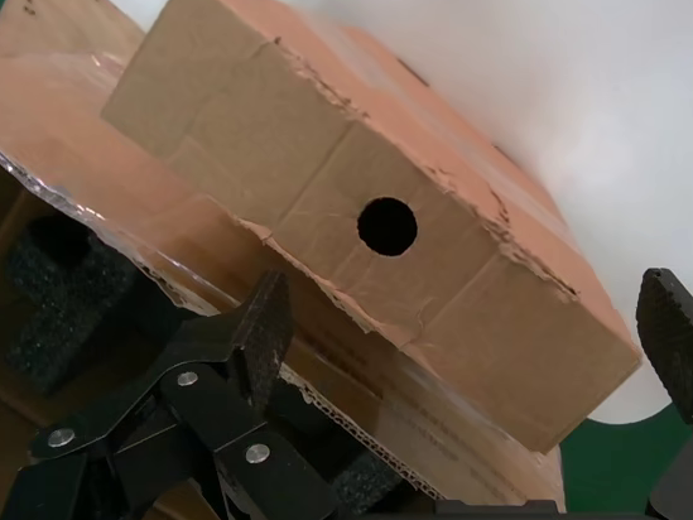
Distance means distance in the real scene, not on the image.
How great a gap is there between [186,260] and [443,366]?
0.402ft

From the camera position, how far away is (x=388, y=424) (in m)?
0.253

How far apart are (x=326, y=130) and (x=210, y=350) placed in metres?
0.070

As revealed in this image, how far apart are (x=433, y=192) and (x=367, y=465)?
1.010 ft

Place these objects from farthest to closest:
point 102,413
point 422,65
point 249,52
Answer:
point 422,65, point 249,52, point 102,413

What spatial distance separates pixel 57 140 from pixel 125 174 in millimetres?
29

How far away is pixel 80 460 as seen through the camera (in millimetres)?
94

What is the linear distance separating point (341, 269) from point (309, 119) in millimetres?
45

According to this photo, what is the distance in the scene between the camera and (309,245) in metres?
0.169

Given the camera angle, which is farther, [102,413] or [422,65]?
[422,65]

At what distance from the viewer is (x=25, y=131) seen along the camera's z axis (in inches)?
9.53

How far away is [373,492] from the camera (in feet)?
1.372

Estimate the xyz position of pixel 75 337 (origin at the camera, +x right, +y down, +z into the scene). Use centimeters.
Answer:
(-19.7, 5.7, 43.3)

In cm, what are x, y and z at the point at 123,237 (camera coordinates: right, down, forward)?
(-8.6, -0.9, 22.7)

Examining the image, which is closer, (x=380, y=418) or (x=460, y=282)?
(x=460, y=282)

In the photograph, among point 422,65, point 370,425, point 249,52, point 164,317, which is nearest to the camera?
point 249,52

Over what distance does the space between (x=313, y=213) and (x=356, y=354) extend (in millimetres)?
123

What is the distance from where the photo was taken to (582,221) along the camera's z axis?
0.371m

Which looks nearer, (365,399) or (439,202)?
(439,202)

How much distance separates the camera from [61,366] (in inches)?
17.60

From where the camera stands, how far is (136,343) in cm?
51.7

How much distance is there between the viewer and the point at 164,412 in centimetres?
10.9

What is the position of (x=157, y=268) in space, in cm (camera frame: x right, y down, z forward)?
(-7.3, 0.3, 22.7)
